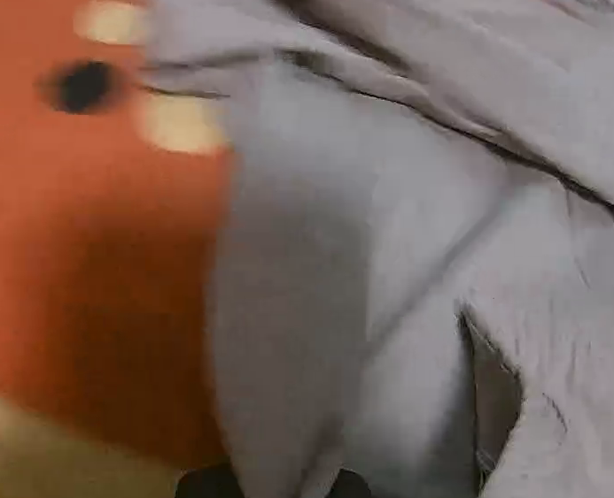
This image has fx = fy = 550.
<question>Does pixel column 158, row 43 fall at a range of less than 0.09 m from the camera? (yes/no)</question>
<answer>no</answer>
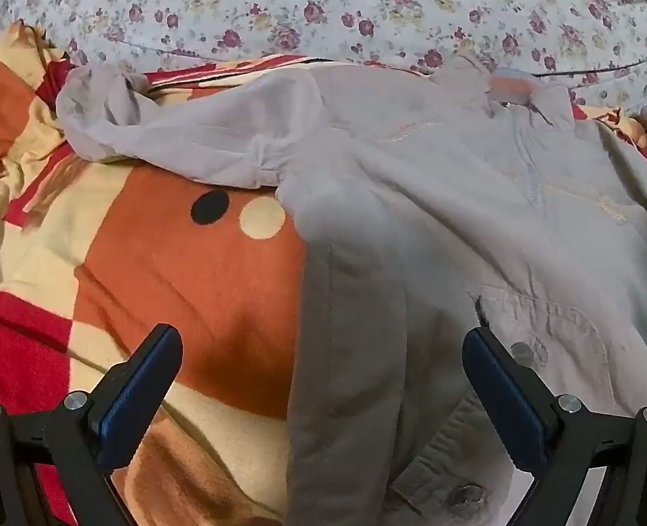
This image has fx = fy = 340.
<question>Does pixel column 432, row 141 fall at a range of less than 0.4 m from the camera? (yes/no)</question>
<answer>yes</answer>
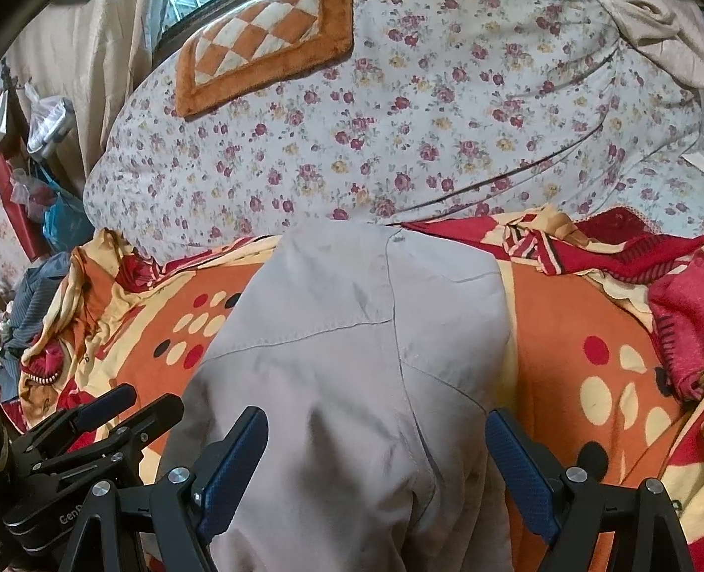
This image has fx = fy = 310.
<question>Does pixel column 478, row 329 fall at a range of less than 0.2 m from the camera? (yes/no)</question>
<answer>yes</answer>
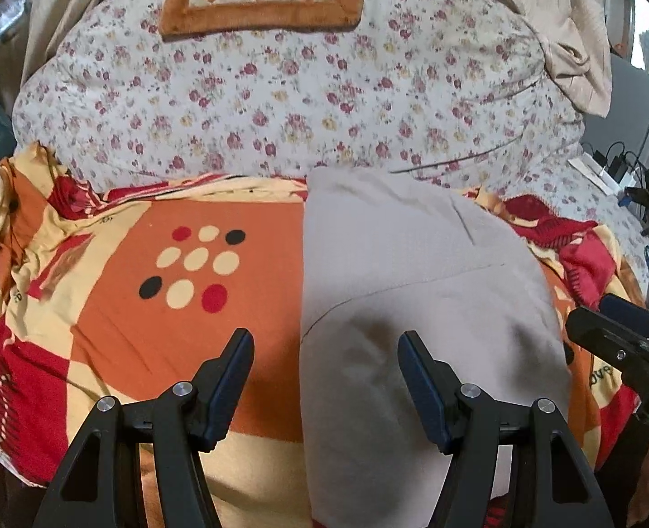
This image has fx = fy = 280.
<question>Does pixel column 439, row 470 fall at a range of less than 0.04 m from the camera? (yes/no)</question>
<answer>no</answer>
